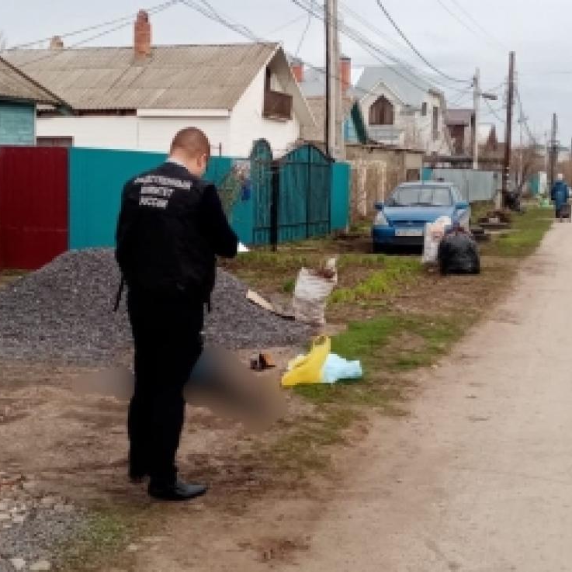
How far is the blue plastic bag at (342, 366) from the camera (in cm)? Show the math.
Edges: (322, 368), (362, 368)
Actual size ≈ 32.0 cm
Size in the image = 362 − 322 = 40 px
Focal length ≈ 1050 px
Distance = focal length × actual size / size in the image = 1050 × 32.0 / 40 = 840.0 cm
